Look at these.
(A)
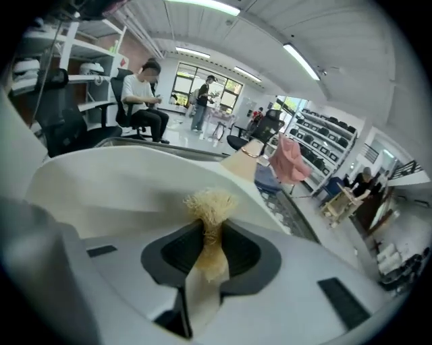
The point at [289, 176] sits 1.34m from the camera.
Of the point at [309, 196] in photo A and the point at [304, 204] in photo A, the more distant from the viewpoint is the point at [309, 196] in photo A.
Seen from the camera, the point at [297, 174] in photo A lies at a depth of 1.39m.
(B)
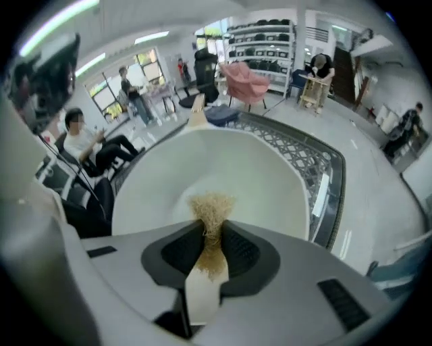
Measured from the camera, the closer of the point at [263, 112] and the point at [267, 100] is the point at [263, 112].
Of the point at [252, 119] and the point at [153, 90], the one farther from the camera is the point at [153, 90].
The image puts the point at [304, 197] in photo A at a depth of 1.81m.
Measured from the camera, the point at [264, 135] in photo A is 1.42m away.
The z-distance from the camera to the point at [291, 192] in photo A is 1.68m.
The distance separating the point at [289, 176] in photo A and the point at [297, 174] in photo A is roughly 0.22m.
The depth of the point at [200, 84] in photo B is 1.35m.
